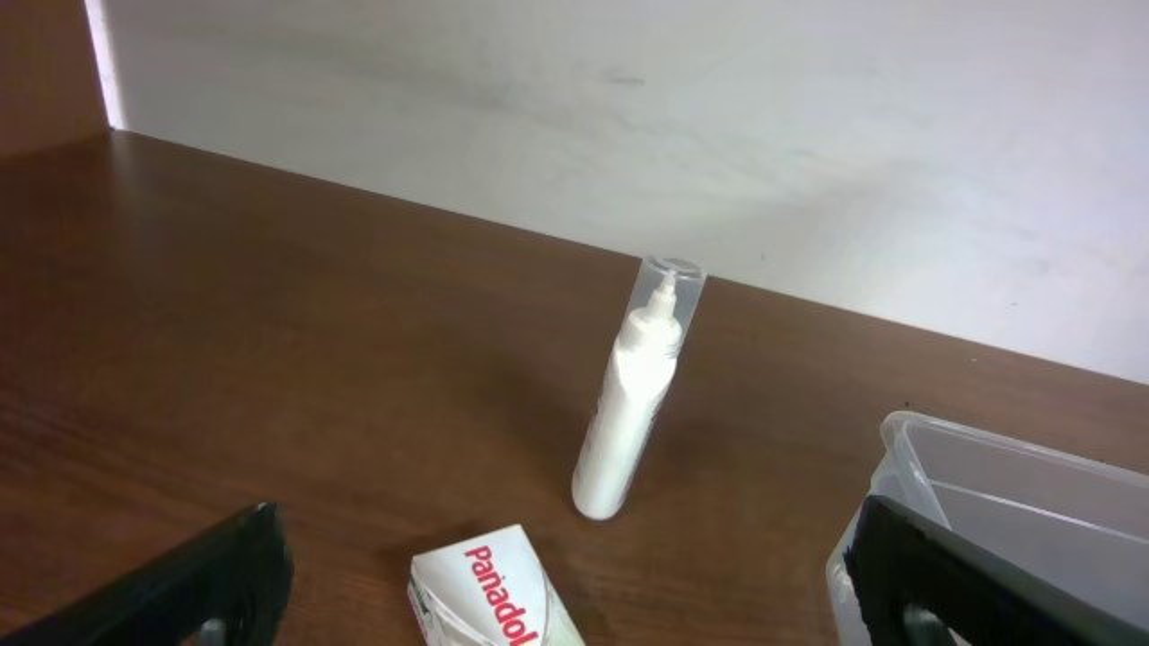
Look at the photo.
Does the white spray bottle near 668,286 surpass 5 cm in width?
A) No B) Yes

A) No

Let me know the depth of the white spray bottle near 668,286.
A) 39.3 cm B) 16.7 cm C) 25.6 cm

C) 25.6 cm

